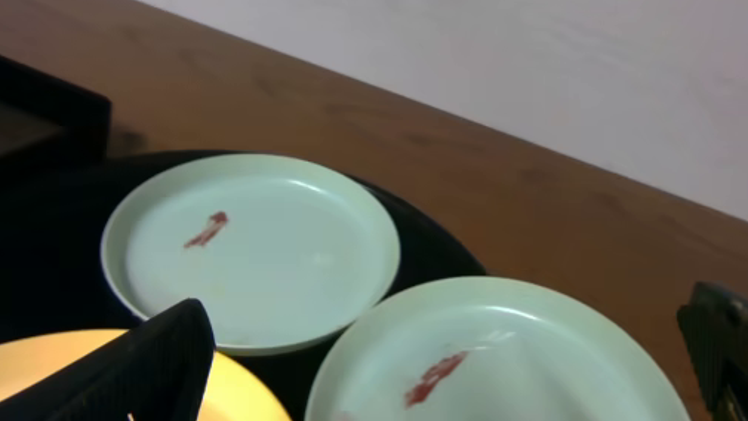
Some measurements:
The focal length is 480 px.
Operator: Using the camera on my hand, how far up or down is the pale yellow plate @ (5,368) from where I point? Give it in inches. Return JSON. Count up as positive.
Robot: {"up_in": -3.9}
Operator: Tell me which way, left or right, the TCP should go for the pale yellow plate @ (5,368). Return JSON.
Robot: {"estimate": "left"}
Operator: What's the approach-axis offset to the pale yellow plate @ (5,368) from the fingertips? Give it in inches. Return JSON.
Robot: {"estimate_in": 3.0}
